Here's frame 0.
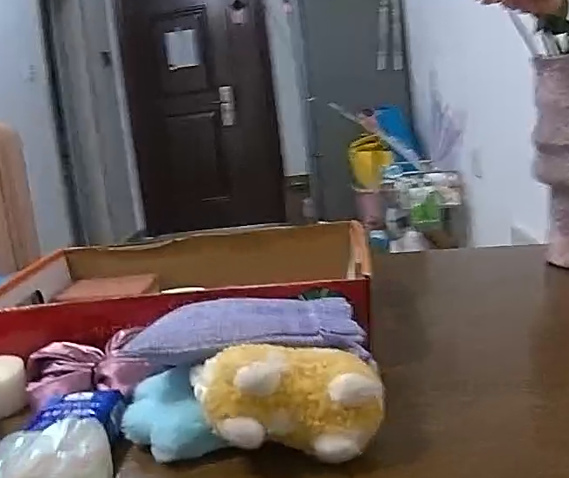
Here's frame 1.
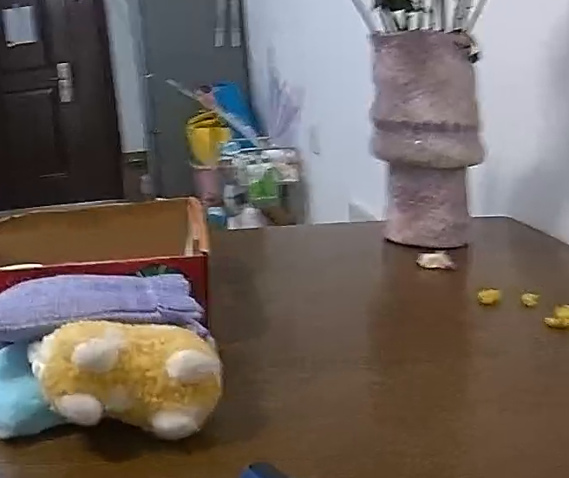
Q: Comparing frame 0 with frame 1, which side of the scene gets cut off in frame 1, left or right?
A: left
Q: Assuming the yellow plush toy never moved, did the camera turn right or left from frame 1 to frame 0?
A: left
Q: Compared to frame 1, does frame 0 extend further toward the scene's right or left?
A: left
